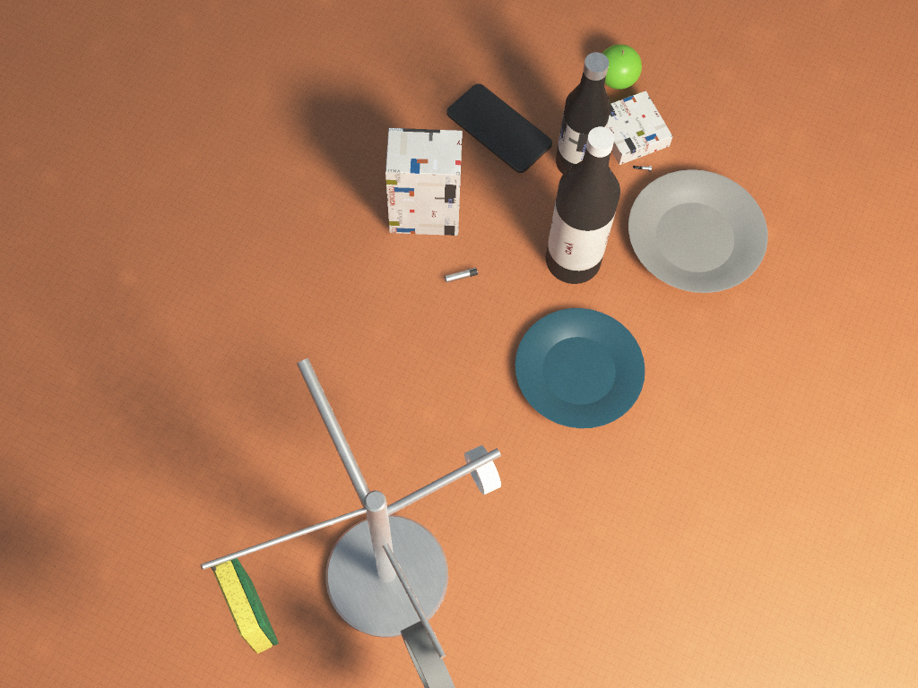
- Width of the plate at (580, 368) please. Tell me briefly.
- roughly 0.17 m
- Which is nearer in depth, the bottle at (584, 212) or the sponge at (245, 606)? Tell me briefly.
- The nearer one is the sponge.
